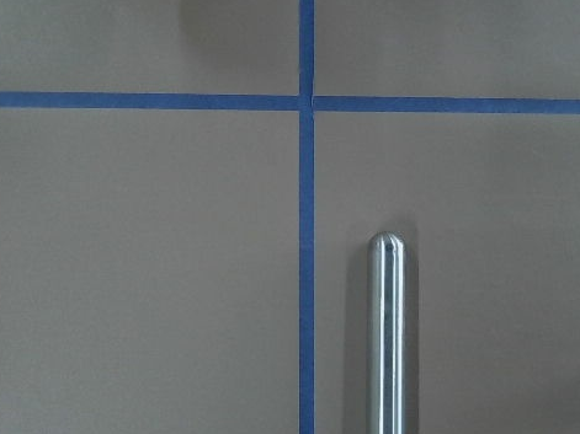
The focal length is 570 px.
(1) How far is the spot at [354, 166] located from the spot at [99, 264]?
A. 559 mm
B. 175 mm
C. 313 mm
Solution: B. 175 mm
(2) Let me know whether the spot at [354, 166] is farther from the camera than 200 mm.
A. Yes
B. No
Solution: A. Yes
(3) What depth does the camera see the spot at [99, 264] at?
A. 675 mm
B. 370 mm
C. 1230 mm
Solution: B. 370 mm
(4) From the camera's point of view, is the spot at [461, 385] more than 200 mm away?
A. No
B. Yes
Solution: B. Yes
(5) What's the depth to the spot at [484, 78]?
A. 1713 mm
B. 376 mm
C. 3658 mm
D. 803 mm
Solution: B. 376 mm
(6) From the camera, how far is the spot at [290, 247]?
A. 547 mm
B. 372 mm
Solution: B. 372 mm
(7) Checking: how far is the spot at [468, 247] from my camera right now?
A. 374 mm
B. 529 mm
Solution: A. 374 mm
